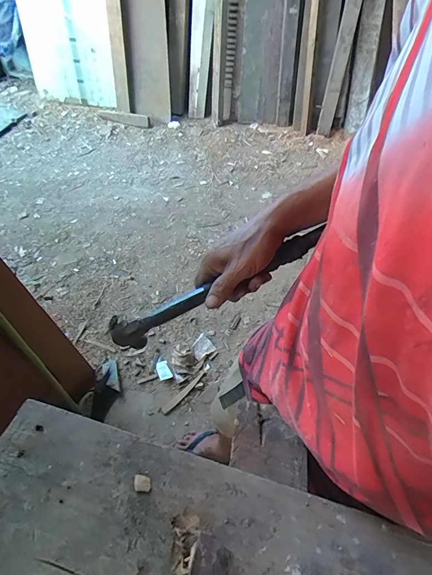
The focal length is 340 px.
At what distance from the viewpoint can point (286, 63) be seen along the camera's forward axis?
219.1 cm

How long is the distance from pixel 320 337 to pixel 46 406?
1.039ft

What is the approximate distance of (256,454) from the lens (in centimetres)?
38.4

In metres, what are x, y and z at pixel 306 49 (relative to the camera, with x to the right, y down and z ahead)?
(0.551, -1.453, 2.087)

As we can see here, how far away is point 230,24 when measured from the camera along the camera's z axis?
214.2 cm

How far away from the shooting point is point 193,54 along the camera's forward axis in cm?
229.4

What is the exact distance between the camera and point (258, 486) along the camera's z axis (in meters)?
0.342

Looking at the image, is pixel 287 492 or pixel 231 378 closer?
pixel 287 492

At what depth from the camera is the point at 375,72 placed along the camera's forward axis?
85.17 inches

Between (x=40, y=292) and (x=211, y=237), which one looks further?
(x=211, y=237)

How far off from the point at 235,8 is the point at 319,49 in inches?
22.98

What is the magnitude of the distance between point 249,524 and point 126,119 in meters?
2.798

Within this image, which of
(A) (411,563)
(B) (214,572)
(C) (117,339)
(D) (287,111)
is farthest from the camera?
(D) (287,111)

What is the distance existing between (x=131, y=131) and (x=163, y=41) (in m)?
0.654

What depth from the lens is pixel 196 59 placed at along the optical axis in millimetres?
2324

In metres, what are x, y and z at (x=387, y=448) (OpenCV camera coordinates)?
(0.131, 0.123, 0.262)

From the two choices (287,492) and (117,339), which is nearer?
(287,492)

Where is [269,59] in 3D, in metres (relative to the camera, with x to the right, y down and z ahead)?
(0.341, -1.464, 2.194)

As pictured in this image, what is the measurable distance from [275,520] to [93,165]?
225.8cm

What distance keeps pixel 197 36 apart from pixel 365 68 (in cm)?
107.7

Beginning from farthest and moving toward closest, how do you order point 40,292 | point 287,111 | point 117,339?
point 287,111 → point 40,292 → point 117,339

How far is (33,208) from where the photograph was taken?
1.919 metres

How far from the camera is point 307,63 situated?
2.108m
